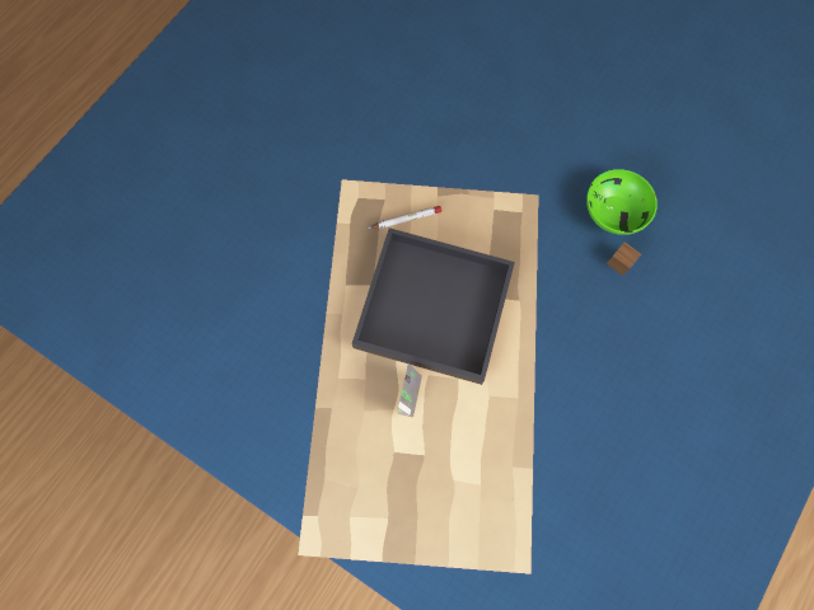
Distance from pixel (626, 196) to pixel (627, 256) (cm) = 9.2
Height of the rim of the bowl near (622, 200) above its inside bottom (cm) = 2.7
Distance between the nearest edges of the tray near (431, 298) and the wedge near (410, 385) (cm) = 0.9
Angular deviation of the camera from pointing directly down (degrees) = 17
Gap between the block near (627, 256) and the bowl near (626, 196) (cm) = 1.0
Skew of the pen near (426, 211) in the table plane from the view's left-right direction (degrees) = 17
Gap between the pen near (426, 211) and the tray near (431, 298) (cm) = 1.0
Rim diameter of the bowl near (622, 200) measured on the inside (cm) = 8.1
